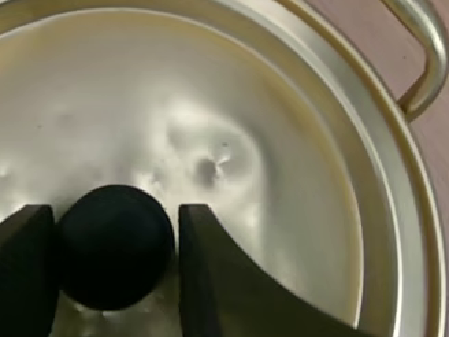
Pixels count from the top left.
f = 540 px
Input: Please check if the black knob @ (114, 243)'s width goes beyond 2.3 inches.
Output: no
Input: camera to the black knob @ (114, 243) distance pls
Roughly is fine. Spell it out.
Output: five inches
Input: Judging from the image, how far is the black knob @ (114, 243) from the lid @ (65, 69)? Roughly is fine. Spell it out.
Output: two inches
